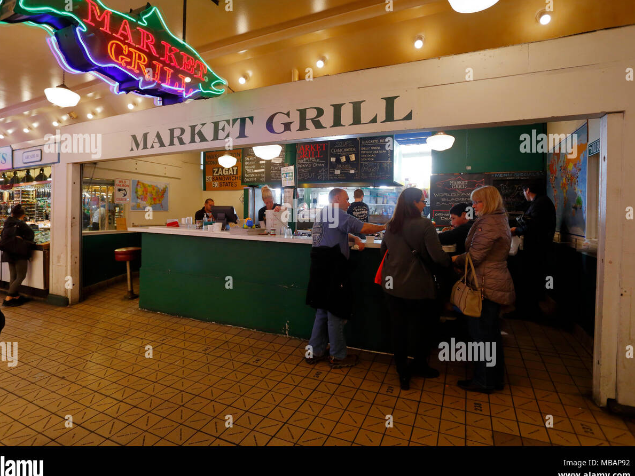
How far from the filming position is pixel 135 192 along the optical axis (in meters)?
7.56

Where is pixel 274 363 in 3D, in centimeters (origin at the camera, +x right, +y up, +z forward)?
(-44, -129, 345)

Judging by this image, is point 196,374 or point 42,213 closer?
point 196,374

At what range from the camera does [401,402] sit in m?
2.75

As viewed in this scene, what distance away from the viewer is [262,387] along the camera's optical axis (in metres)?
2.96

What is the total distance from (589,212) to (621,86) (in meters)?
2.16

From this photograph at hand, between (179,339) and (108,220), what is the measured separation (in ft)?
13.9

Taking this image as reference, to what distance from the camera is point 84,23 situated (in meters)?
2.79

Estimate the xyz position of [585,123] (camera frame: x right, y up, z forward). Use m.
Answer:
(3.38, 1.45, 4.34)

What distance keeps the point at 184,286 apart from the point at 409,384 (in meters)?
3.36

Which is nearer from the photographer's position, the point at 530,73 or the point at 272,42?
the point at 530,73

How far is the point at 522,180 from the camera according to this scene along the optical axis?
19.2 feet

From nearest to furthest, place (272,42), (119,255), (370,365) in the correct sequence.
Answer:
(370,365)
(272,42)
(119,255)

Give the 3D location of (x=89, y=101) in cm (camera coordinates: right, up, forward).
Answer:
(-474, 285, 688)

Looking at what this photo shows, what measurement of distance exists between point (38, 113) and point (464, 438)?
1019cm

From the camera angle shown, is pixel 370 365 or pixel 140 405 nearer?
pixel 140 405

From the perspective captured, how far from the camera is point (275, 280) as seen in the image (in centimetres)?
420

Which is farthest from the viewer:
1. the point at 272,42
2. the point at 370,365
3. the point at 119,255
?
the point at 119,255

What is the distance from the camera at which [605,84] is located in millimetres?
2616

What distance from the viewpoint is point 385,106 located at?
3281mm

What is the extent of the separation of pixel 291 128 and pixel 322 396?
270 cm

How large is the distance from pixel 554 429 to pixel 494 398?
46 centimetres

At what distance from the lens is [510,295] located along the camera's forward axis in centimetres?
287
